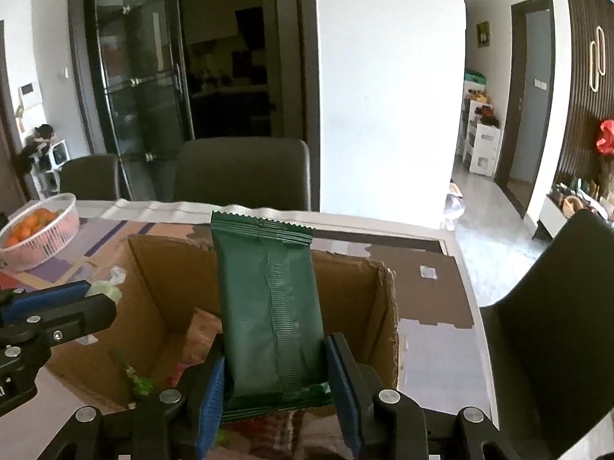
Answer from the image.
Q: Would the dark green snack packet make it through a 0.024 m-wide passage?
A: no
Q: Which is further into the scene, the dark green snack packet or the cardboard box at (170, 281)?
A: the cardboard box
